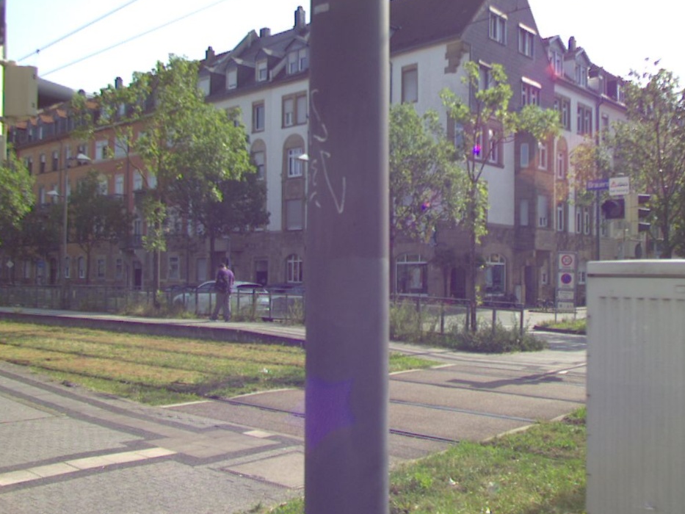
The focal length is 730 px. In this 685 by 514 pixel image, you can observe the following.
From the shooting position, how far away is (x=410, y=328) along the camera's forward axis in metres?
16.4

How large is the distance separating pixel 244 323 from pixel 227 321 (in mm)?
533

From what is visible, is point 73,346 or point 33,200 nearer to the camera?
point 73,346

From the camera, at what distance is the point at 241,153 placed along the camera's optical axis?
24.2 meters

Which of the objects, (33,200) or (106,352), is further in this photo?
(33,200)

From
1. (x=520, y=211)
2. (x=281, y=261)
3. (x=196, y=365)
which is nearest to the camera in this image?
(x=196, y=365)

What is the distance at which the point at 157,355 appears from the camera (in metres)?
15.3

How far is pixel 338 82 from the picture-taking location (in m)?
2.71

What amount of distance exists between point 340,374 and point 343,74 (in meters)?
9.41

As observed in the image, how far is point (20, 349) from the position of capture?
16.9 meters

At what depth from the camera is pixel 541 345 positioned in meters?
15.7

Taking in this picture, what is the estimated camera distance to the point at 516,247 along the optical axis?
147 feet

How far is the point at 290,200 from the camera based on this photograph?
1976 inches

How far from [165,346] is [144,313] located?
23.1ft

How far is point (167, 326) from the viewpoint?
2010cm

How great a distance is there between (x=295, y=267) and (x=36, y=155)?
126 ft

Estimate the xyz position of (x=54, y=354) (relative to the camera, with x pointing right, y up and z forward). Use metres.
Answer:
(-6.06, -2.01, 15.61)

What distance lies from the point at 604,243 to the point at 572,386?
46.8 meters

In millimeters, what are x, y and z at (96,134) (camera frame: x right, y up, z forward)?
(-22507, 10954, 67692)

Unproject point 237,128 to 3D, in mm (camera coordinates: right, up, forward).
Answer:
(-3431, 4072, 24101)

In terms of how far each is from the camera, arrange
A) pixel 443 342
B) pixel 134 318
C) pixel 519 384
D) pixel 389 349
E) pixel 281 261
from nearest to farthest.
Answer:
pixel 519 384, pixel 389 349, pixel 443 342, pixel 134 318, pixel 281 261

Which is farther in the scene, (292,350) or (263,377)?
(292,350)

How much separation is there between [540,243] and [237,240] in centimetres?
2144
